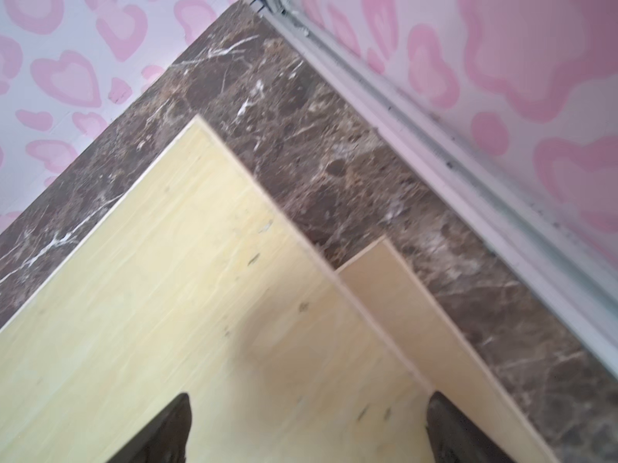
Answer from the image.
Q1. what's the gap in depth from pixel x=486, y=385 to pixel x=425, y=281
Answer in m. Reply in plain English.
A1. Depth difference is 0.030 m.

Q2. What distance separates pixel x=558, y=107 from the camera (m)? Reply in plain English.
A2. It's 0.140 m away.

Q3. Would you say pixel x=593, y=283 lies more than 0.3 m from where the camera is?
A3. No

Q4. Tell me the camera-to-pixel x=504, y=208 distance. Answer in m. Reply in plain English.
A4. It's 0.197 m away.

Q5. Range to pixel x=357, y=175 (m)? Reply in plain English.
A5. It's roughly 0.197 m from the lens.

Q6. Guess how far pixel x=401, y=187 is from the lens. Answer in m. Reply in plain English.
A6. 0.181 m or so.

